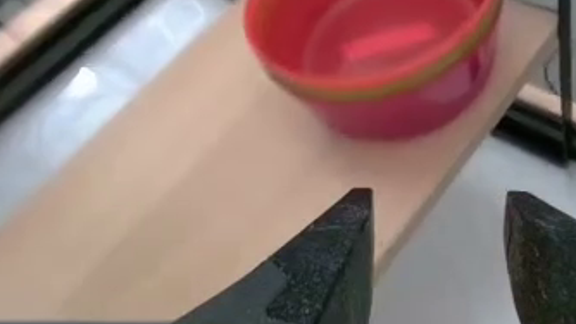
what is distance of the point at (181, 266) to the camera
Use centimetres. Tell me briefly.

Estimated at 27.8 centimeters.

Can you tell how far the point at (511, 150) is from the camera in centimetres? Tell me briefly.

Depth: 40.6 centimeters.

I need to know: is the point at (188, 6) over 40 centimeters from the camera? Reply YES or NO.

YES.

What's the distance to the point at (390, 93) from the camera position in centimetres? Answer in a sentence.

The depth is 23.4 centimeters.

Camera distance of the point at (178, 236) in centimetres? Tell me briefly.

About 28.8 centimeters from the camera.

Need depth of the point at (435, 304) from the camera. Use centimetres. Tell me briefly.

Roughly 37.1 centimeters from the viewpoint.

